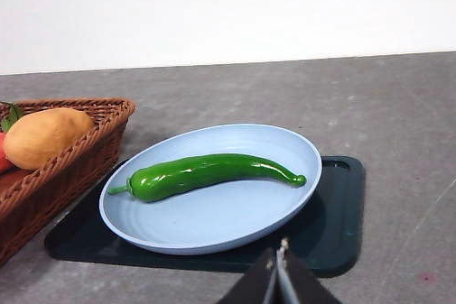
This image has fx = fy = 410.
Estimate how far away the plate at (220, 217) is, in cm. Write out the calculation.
True size ≈ 19.0 cm
Edge pixels: (100, 212), (321, 168)
Size in the image = √((321 - 100)² + (212 - 168)²) = 225 px
Depth = focal length × true size / size in the image = 410 × 19.0 / 225 = 34.6 cm
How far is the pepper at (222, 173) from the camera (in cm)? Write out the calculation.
True size ≈ 14.5 cm
Edge pixels: (126, 183), (284, 167)
Size in the image = √((284 - 126)² + (183 - 167)²) = 159 px
Depth = focal length × true size / size in the image = 410 × 14.5 / 159 = 37.4 cm
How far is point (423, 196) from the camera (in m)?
0.357
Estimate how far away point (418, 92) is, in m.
0.550
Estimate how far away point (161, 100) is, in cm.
64.3
